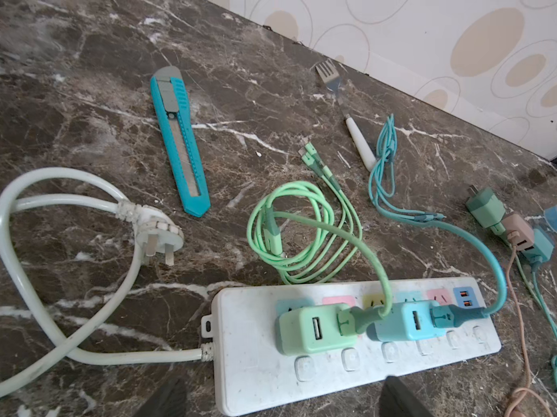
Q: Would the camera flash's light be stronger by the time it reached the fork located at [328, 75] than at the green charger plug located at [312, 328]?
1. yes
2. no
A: 2
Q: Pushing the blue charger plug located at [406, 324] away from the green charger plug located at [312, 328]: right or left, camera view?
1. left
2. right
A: 2
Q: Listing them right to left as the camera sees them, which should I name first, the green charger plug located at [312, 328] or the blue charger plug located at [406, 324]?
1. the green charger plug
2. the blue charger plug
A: 2
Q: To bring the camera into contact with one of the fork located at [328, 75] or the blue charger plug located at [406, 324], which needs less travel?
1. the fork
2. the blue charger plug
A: 2
